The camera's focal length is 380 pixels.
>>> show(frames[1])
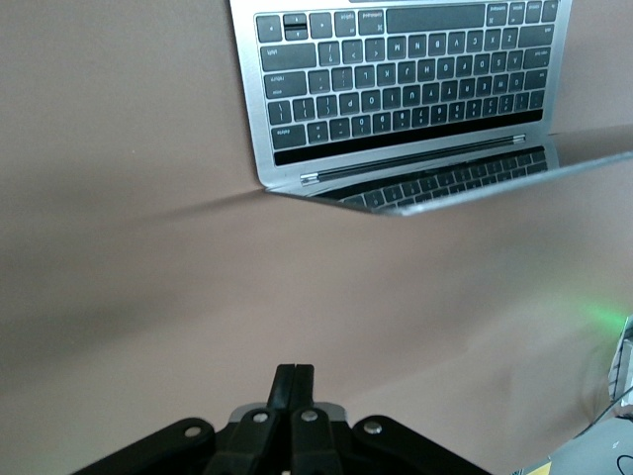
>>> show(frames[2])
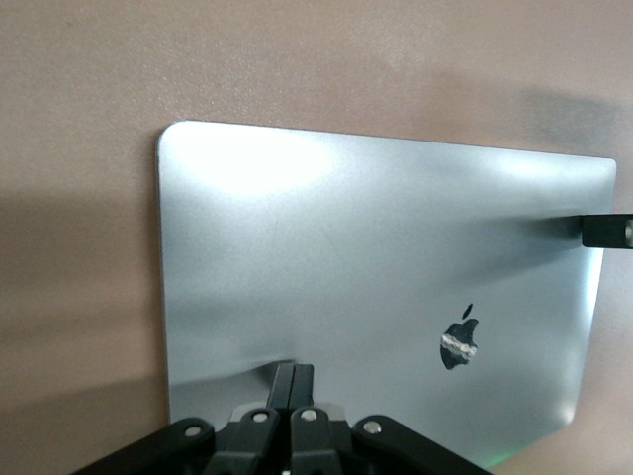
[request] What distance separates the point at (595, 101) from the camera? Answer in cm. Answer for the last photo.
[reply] 25.7 cm
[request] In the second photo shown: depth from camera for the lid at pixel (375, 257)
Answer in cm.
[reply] 18.4 cm
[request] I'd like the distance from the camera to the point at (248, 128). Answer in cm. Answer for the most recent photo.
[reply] 14.4 cm
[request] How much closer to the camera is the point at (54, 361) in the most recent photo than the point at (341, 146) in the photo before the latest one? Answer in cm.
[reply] 18.3 cm
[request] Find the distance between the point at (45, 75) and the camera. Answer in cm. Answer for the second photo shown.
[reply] 11.5 cm
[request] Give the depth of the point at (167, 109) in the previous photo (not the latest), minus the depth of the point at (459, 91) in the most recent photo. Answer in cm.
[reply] 6.4 cm
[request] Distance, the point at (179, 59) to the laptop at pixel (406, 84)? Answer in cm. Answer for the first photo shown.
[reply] 17.5 cm
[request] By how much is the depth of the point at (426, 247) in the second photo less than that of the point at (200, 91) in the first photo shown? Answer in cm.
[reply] 6.4 cm
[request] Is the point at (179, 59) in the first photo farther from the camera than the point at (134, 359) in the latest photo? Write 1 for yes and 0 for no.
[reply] 1
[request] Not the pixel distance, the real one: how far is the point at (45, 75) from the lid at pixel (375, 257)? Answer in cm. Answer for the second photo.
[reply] 14.2 cm
